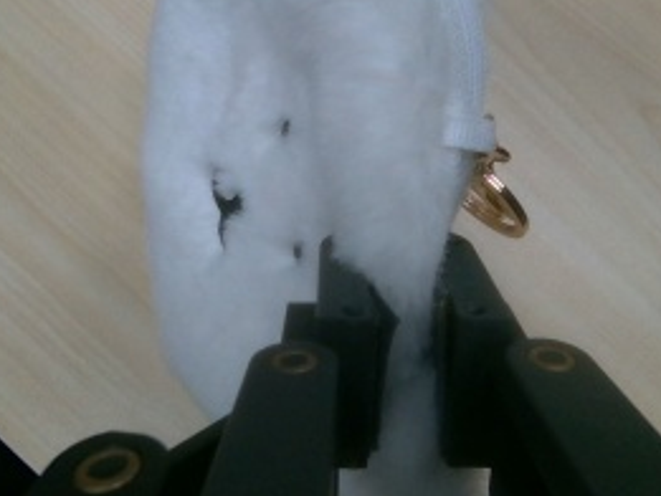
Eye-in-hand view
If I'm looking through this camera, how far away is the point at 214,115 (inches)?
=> About 5.7 in.
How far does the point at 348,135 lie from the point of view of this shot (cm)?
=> About 9.1 cm.
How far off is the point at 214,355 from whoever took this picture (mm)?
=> About 163 mm.
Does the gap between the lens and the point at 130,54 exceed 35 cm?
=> No.
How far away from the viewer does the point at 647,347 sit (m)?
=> About 0.204 m.
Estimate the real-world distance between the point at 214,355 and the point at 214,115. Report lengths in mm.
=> About 69 mm.
